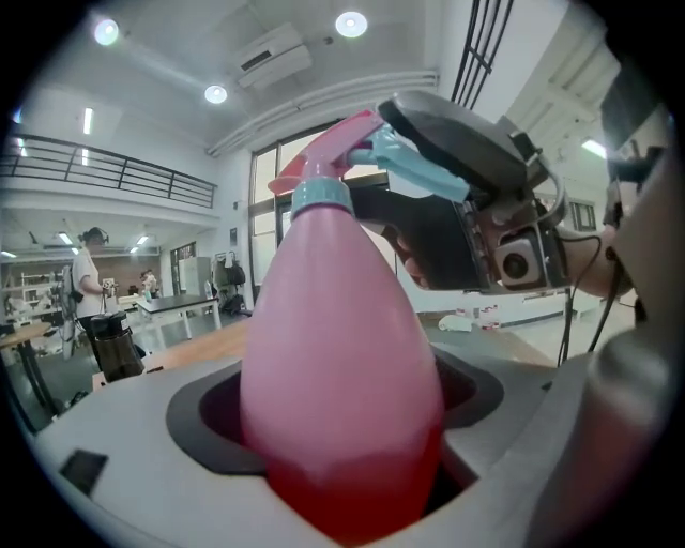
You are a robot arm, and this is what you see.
Pixel (356,199) — depth?
9.9 cm
Pixel (321,180) — depth?
7.0 cm
Pixel (350,337) — depth?
4.4 cm
Pixel (319,172) — depth?
7.7 cm
Pixel (378,172) — depth?
250.4 cm
Pixel (341,142) — depth?
8.7 cm
How far into the scene is pixel (264,337), counting from the camera?
4.7 cm
